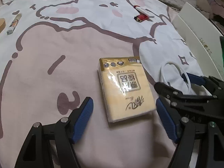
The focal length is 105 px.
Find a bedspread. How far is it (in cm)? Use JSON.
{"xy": [39, 65], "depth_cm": 10.8}
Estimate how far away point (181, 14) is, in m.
0.312
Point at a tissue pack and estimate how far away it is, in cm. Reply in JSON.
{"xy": [126, 89], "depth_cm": 10.8}
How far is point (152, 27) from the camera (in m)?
0.256
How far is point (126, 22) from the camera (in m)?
0.223
